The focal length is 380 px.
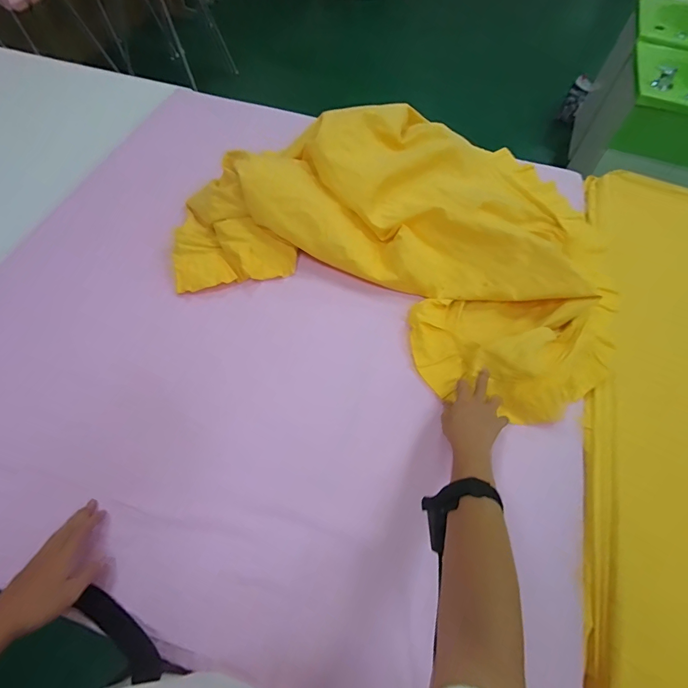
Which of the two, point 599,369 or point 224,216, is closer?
point 599,369

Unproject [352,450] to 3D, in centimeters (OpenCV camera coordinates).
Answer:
(1.6, 18.8, 66.2)

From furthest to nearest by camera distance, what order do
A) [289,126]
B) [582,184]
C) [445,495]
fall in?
[289,126] → [582,184] → [445,495]

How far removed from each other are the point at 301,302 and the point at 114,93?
138.5 centimetres

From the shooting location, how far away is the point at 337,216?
2.662 ft

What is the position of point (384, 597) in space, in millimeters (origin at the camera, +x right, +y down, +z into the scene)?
(57, 361, 536)

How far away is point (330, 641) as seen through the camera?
516mm

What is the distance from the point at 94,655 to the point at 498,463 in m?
0.639

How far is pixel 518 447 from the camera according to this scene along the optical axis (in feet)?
2.156

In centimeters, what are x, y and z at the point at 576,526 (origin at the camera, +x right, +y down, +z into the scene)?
(36.2, 28.5, 58.7)

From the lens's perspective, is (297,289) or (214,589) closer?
(214,589)

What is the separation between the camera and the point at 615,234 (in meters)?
0.941

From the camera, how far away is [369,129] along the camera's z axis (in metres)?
0.902

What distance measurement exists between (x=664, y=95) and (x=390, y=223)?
1.880 meters

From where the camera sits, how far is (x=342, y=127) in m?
0.878

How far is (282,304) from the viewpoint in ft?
2.648

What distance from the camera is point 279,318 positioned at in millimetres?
800

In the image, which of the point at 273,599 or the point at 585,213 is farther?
the point at 585,213

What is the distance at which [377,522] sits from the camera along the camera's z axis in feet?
1.912

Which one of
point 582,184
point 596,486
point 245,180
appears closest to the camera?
point 596,486

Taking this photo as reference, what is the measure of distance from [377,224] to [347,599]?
2.227 ft

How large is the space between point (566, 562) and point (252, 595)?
468 millimetres

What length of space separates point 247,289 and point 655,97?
7.037 feet
